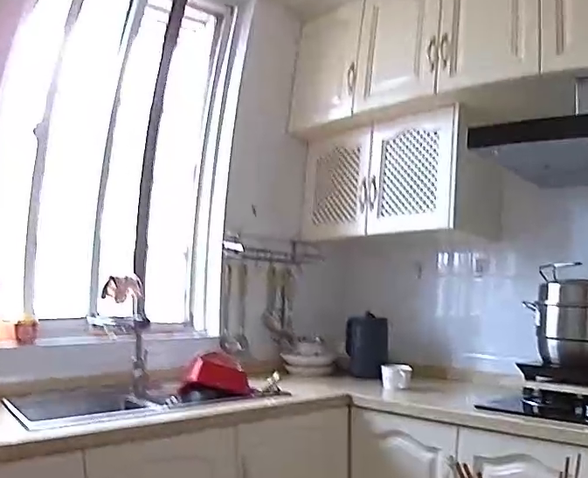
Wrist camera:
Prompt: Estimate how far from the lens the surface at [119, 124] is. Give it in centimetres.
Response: It's roughly 210.8 cm from the lens.

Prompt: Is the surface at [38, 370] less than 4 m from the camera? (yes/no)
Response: Yes.

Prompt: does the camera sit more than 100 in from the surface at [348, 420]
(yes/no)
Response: No.

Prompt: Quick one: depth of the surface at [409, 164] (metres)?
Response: Looks like 2.033 m.

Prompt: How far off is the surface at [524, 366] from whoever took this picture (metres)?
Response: Maybe 1.510 m.

